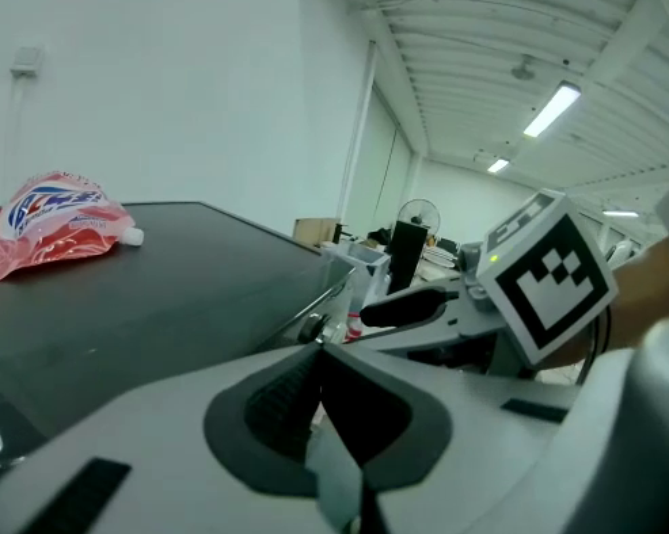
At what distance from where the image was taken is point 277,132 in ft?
2.959

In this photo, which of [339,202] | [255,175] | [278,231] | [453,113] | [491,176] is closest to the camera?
[255,175]

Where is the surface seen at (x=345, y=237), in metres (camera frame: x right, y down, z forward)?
(0.104, -0.275, 1.917)

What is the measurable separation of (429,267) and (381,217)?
1384 millimetres

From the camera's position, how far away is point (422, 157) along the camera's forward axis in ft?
14.592

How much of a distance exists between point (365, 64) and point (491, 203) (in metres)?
4.541

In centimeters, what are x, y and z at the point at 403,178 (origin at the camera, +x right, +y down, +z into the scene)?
(156.2, -192.9, 417.2)

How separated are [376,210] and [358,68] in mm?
2293

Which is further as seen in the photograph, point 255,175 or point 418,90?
point 418,90

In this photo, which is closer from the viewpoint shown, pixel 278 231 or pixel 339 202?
pixel 278 231

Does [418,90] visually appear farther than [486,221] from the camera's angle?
No

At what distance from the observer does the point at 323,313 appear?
0.648 ft

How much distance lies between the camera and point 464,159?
4012 mm

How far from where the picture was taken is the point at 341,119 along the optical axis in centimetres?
133.8

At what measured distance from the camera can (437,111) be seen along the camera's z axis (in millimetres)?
2589

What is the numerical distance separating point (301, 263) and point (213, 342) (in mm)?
164

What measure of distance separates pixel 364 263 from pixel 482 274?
53.20 inches

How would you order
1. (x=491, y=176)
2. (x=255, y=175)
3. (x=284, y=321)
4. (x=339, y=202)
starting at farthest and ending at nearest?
(x=491, y=176)
(x=339, y=202)
(x=255, y=175)
(x=284, y=321)

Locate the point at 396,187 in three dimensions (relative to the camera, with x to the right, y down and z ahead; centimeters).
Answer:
(130.2, -159.8, 392.6)

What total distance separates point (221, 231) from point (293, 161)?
3.203 feet

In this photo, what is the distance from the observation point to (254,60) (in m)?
0.591

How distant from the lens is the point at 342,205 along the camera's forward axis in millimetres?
1803

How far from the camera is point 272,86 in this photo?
737mm
